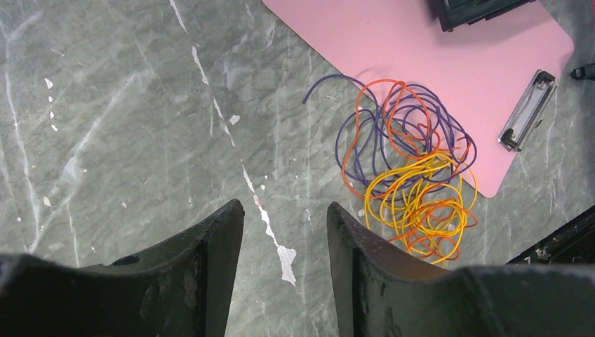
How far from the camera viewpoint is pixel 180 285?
0.228 ft

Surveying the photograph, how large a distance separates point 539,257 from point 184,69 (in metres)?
0.43

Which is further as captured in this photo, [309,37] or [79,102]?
[309,37]

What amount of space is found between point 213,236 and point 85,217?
0.579 feet

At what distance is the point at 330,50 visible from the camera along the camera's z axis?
26.4 cm

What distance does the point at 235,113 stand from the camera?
246 millimetres

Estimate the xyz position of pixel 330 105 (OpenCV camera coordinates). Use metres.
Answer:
(0.030, -0.057, 0.269)

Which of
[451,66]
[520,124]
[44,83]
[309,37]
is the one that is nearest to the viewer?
[44,83]

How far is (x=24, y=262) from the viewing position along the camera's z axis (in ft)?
0.11

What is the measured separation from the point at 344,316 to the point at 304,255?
0.17 meters

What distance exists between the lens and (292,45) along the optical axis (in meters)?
0.26

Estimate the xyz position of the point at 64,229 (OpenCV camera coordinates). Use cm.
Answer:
(-16.7, 4.3, 21.5)

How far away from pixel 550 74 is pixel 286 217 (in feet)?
1.12

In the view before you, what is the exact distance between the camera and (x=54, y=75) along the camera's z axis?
0.21 m

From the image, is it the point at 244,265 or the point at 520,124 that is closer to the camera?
the point at 244,265

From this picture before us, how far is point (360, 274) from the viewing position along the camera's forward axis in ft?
0.24

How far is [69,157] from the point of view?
214 mm

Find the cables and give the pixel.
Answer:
[410,176]
